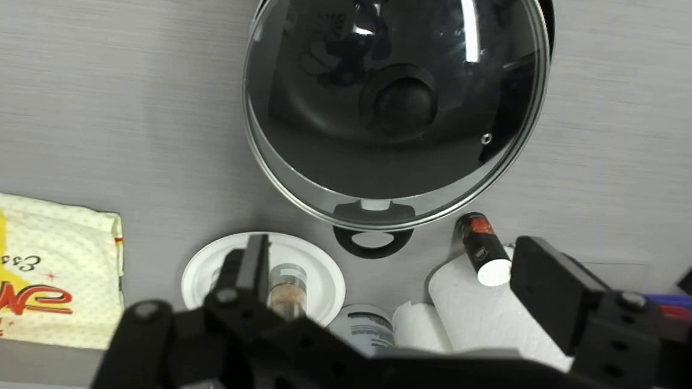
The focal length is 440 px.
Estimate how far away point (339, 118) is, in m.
0.387
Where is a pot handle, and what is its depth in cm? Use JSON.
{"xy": [374, 253], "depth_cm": 49.5}
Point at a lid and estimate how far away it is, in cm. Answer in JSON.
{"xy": [329, 151], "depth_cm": 40.6}
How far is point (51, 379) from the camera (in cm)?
64.3
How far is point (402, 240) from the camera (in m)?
0.497
